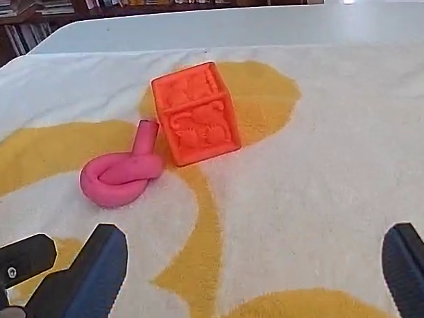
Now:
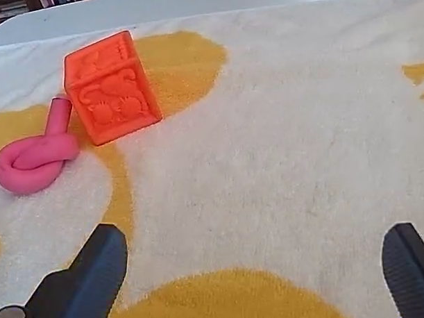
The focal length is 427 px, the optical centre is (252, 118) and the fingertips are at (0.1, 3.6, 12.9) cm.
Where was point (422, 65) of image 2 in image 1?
out of view
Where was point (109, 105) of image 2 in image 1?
[196, 132]
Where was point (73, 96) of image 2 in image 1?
[163, 121]
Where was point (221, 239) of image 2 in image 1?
[302, 261]
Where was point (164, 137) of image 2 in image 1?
[246, 165]
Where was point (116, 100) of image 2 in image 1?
[203, 128]
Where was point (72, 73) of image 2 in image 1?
[162, 99]
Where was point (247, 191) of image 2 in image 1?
[324, 221]
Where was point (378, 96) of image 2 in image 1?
out of view
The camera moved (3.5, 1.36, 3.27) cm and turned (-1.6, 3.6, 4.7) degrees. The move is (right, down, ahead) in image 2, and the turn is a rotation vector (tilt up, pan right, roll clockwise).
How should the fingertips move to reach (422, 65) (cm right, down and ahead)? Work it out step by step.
In image 1: out of view, so can't triangulate
Depth ~ 27.8 cm
Right of the camera ~ 11.8 cm
Down from the camera ~ -3.7 cm
From the fingertips = (right, down, depth) - fingertips = (11.8, -3.7, 27.8) - (0.1, 3.6, 12.9) = (11.7, -7.3, 14.9) cm
Between the fingers? no
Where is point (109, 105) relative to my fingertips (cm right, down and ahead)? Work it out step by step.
In image 1: (196, 132)
Lens distortion: too large to triangulate
Depth ~ 27.1 cm
Right of the camera ~ -9.5 cm
Down from the camera ~ -0.8 cm
From the fingertips = (right, down, depth) - fingertips = (-9.5, -0.8, 27.1) - (0.1, 3.6, 12.9) = (-9.6, -4.4, 14.2) cm
Between the fingers? no
